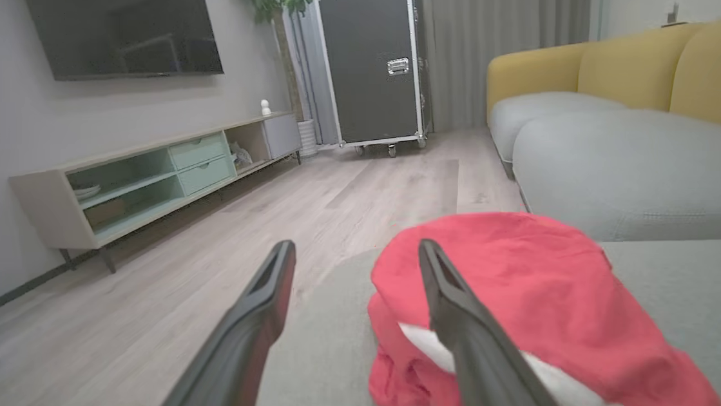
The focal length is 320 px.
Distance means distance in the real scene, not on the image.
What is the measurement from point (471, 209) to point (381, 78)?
4.749ft

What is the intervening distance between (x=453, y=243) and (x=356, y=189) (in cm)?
171.7

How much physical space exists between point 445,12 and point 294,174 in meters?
2.18

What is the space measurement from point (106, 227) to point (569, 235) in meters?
1.86

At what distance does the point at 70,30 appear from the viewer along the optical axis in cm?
146.8

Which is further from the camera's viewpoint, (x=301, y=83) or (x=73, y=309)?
(x=301, y=83)

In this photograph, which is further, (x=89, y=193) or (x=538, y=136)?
(x=89, y=193)

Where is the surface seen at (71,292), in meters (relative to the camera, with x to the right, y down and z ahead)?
(-1.255, 0.387, 1.278)

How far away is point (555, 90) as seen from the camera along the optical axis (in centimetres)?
238.3

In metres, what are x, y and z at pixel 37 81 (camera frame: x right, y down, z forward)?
(-1.500, -0.569, 1.401)

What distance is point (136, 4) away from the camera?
70.56 inches

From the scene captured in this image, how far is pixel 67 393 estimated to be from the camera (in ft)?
2.49

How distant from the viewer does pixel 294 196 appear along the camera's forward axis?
207.0cm

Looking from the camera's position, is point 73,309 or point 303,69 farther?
point 303,69

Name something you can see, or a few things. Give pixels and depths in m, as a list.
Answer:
- TV stand (154, 171): 1.760 m
- wheeled black case (371, 62): 2.446 m

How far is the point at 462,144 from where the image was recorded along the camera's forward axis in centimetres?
271.3

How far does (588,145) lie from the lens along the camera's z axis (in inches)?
34.85

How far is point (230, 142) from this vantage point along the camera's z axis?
8.464 ft
